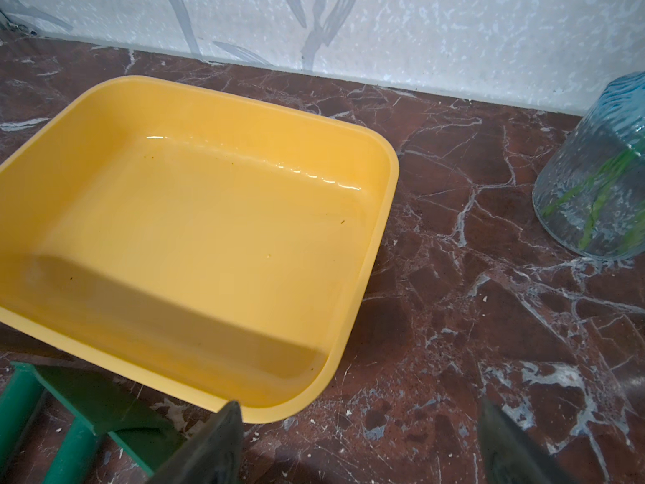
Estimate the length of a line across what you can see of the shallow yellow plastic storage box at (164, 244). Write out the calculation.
Real span ≈ 26.3 cm
Endpoints: (123, 374), (214, 91)
Span in pixels = √((214 − 123)² + (374 − 91)²) = 297 px
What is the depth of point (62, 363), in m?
0.23
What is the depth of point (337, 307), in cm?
27.1
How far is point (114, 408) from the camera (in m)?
0.21
